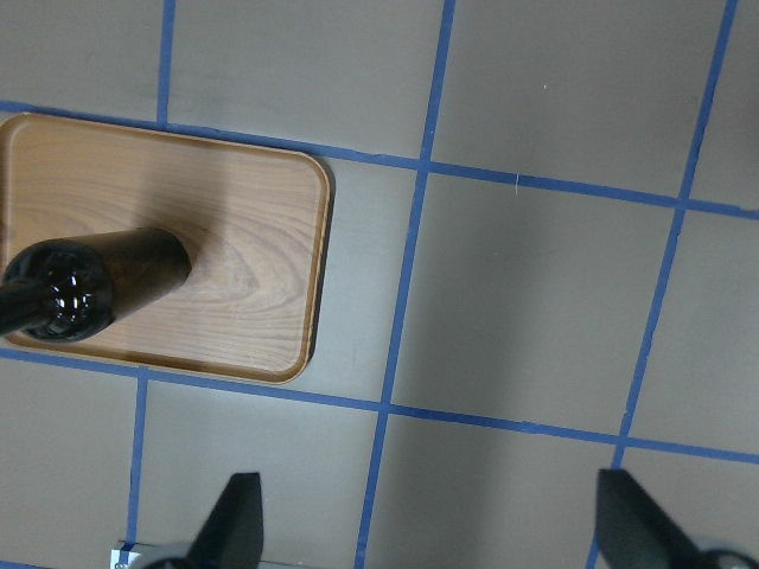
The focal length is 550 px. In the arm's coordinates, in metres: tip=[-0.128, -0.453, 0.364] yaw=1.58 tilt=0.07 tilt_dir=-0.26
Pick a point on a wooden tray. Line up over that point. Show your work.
Wooden tray: pixel (246, 208)
Spot straight below the gripper: (403, 279)
Offset right in the image: about -0.146 m
Offset up in the image: about 0.069 m
Image right, in the arm's axes = (cos(yaw), sin(yaw)) = (cos(1.58), sin(1.58)) = (-0.009, 1.000)
Image up, in the arm's axes = (-sin(yaw), cos(yaw)) = (-1.000, -0.009)
Move = offset right * image right + offset up * image up = -0.146 * (-0.009, 1.000) + 0.069 * (-1.000, -0.009) = (-0.068, -0.147) m
Goal = tip + move = (-0.128, -0.453) + (-0.068, -0.147) = (-0.196, -0.600) m
Distance to move = sqrt((-0.068)^2 + (-0.147)^2) = 0.162 m
Lined up to begin with (within 0.02 m)? 0.162 >= 0.02, so no
